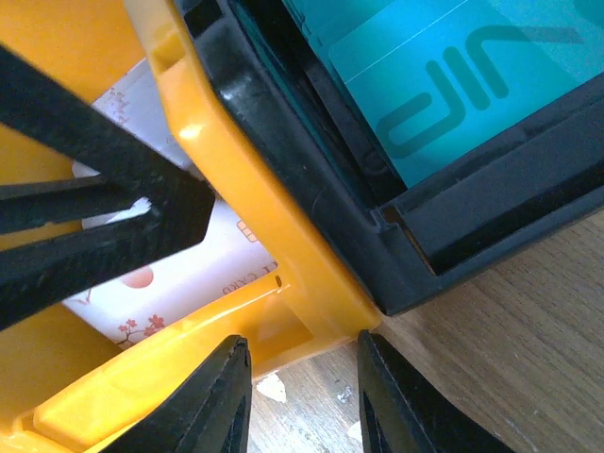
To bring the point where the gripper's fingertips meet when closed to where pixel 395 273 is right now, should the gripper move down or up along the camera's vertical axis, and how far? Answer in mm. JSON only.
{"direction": "up", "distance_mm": 23}

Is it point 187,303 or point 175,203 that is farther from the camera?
point 187,303

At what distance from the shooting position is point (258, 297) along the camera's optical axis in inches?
3.45

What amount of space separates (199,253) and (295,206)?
2.80 inches

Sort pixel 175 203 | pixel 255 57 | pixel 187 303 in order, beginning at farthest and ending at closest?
pixel 187 303 → pixel 175 203 → pixel 255 57

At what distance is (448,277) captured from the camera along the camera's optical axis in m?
0.08

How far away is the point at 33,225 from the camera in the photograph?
0.323 feet

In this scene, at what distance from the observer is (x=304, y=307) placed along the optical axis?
8.6 cm

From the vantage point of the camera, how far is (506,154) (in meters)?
0.08

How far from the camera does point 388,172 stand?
123mm

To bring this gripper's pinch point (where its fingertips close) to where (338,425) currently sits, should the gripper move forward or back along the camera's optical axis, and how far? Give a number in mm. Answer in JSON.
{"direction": "forward", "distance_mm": 22}

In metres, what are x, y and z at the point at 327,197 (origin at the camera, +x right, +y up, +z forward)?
(0.005, 0.006, 0.072)

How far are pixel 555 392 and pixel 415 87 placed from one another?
3.59 inches

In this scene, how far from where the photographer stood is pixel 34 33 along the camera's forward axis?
0.488ft

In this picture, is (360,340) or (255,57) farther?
(360,340)

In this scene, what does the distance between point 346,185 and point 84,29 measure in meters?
0.15

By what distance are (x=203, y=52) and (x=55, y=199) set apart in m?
0.07

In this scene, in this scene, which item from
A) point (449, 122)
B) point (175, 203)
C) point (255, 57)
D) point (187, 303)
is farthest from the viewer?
point (187, 303)

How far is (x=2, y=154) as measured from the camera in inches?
5.93

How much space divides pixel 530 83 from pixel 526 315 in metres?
0.06

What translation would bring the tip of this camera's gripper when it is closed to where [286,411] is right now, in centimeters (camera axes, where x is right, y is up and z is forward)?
(-0.6, -3.0, 3.1)

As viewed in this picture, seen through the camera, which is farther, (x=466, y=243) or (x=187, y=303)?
(x=187, y=303)

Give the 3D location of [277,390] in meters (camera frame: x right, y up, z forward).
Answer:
(-0.009, -0.057, 0.129)

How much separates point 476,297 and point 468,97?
5.8 cm

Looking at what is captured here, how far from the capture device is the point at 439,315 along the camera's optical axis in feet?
0.37

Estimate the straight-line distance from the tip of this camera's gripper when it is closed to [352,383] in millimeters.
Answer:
33

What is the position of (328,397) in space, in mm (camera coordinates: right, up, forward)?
(8, -56, 121)
